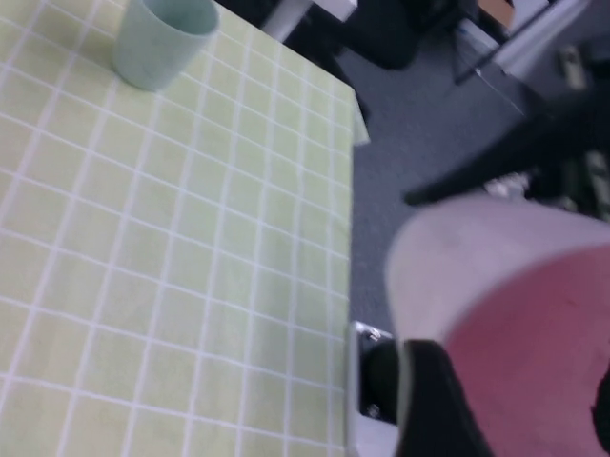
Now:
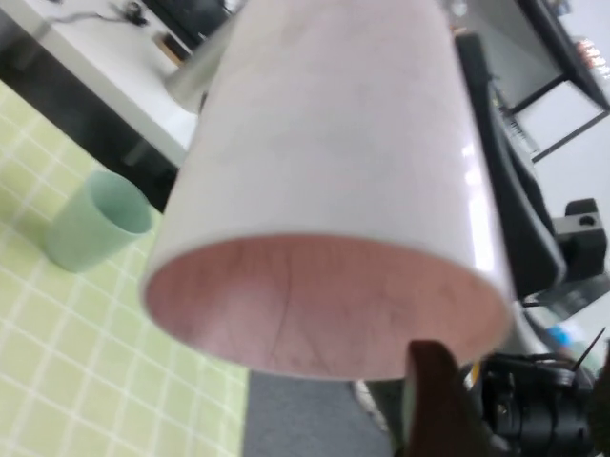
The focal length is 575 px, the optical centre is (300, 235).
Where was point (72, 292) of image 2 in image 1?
[152, 112]
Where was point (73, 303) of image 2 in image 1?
[155, 123]
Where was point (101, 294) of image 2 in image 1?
[183, 111]
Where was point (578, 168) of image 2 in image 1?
out of view
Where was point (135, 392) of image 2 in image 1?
[235, 206]
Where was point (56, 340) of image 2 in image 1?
[144, 162]
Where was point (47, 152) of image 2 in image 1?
out of view
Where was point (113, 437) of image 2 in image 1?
[219, 250]
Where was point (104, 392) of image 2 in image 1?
[202, 209]
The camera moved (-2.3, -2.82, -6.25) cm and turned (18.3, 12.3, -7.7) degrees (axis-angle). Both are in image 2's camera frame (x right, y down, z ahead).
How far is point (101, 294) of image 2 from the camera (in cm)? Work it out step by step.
In image 1: (183, 111)
Lens distortion: small
Corrected for the turn = (183, 111) rotated by (-18.3, -12.3, 7.7) degrees = (56, 271)
Shift in x = 56 - 101 = -45 px
Pixels from centre = 56 - 300 = -244 px
Depth = (focal length × move right - pixels from centre × move ahead) / shift = (575 × (-2.3) - (-244) × (-6.25)) / (-45) = (-1322.5 - 1525) / (-45) = -2847.5 / (-45) = 63.3 cm
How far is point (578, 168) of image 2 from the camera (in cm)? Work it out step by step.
In image 1: out of view, so can't triangulate
Depth ≈ 223.1 cm
